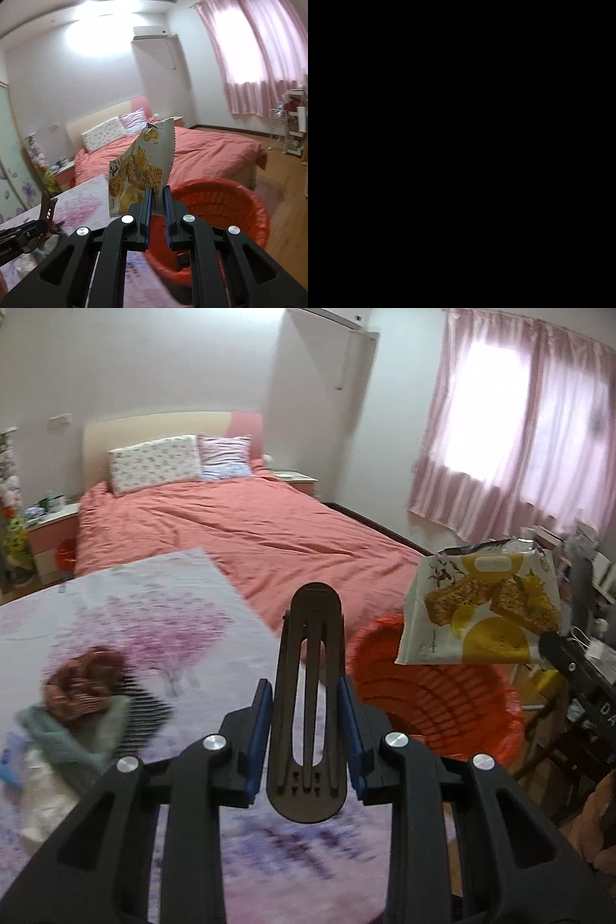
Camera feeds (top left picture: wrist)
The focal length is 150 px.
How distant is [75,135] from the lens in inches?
81.02

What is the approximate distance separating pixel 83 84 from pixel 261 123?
9.672ft

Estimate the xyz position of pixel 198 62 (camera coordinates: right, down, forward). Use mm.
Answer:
(844, -1790, 2357)

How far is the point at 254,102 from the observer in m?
1.730

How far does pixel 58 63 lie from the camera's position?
1715 millimetres

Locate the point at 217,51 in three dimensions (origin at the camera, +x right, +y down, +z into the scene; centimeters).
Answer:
(103.0, -171.3, 183.5)

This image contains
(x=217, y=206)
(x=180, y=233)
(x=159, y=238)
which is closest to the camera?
(x=180, y=233)

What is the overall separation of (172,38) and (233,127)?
7.631 feet

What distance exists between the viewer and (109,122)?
85.56 inches

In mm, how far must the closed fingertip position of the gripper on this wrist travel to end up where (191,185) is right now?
264

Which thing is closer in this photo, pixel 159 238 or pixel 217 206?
pixel 159 238

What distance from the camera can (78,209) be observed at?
391 mm

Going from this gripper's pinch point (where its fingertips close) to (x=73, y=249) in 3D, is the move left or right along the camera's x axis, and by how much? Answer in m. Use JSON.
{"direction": "left", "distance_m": 0.046}

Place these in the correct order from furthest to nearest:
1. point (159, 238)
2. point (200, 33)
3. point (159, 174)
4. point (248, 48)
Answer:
point (200, 33)
point (248, 48)
point (159, 238)
point (159, 174)

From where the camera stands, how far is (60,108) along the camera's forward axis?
193.0 centimetres

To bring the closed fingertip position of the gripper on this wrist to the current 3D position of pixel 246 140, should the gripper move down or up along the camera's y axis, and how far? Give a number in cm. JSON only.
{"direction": "up", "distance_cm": 14.7}

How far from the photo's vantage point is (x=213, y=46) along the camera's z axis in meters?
1.824

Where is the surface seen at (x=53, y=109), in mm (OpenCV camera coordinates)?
(-1631, -715, 1879)

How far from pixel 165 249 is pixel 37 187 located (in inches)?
95.46

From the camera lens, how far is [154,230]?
1.017 feet

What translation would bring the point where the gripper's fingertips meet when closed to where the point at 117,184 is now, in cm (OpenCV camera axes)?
(-5.0, 0.0, 4.6)

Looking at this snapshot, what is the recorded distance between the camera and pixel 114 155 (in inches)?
64.40

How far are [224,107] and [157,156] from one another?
2.719 m

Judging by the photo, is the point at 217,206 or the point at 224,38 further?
the point at 224,38

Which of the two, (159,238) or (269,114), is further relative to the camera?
(269,114)

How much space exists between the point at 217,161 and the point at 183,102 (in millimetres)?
2358

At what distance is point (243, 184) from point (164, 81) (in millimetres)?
2401
